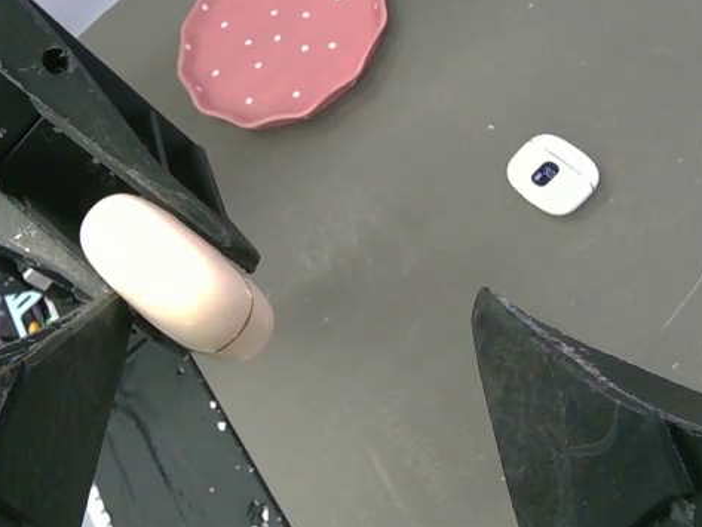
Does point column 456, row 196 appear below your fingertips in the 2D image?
No.
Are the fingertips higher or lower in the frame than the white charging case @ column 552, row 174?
In the frame, the fingertips appear lower than the white charging case @ column 552, row 174.
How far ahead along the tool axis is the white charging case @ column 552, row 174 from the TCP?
0.19 m in the pointing direction.
